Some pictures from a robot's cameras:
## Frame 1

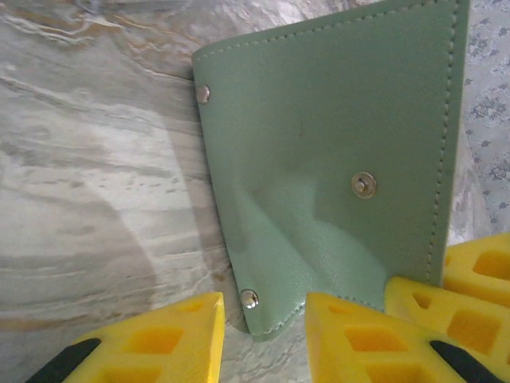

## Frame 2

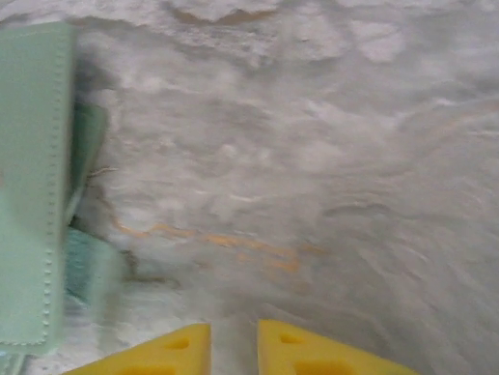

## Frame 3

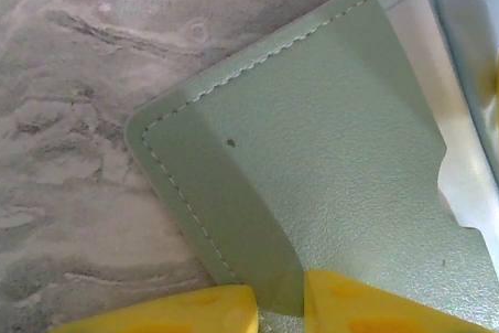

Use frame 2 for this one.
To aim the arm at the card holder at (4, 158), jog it 0.08m to the left and 0.03m up.
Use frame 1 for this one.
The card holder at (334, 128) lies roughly 0.06m from the fingertips.
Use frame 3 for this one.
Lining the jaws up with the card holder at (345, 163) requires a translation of 0.02m to the right and 0.03m up.
